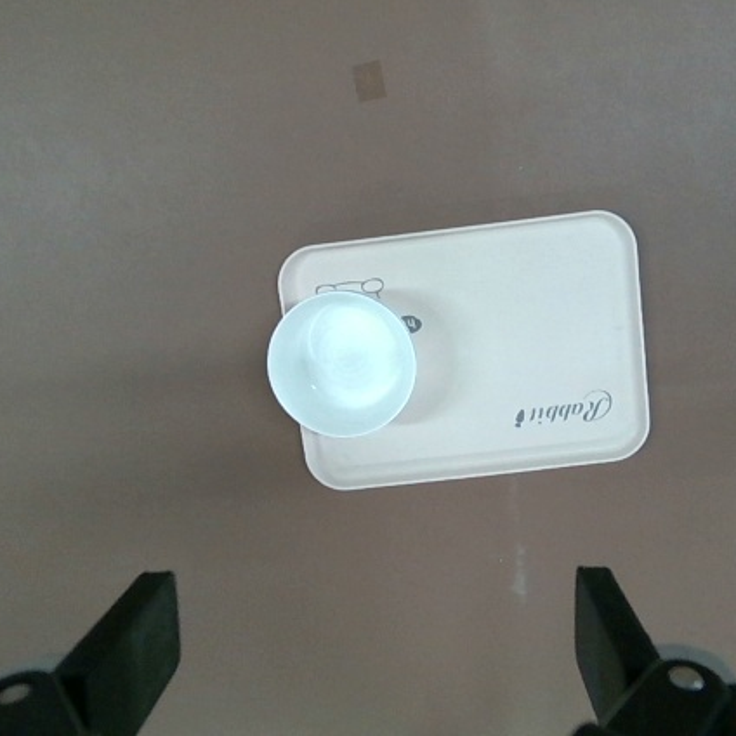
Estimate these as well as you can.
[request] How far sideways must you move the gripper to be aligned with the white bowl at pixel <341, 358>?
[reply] left: 59 mm
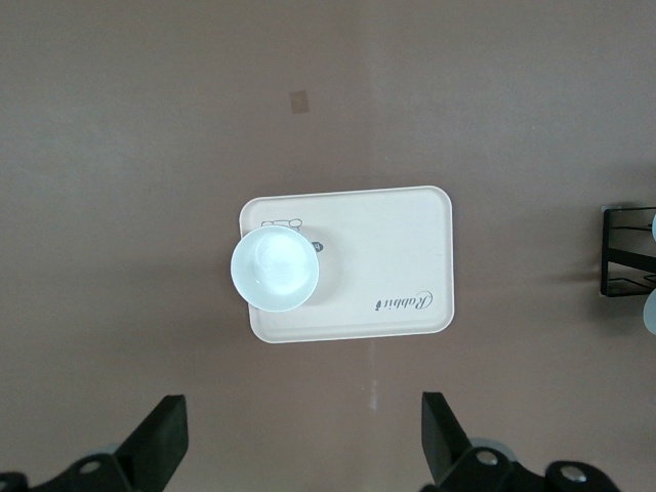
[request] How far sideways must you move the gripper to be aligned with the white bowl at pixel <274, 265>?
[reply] left: 73 mm
